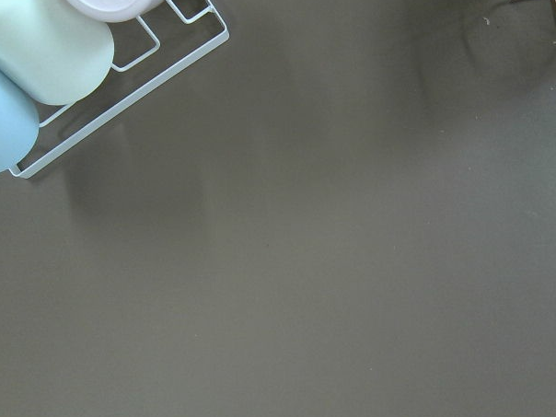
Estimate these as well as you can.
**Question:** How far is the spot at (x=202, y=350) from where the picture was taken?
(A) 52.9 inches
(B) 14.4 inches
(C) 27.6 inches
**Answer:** B

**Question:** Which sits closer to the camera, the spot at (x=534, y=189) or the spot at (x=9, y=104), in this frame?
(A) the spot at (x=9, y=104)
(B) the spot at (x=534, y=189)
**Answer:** A

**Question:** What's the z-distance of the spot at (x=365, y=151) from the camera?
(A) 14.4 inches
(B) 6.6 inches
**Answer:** A

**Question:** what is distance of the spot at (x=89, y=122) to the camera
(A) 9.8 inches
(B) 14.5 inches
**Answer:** B

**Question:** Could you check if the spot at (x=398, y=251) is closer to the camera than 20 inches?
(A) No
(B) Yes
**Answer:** B

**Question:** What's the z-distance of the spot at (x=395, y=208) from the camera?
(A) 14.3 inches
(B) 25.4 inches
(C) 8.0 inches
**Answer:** A

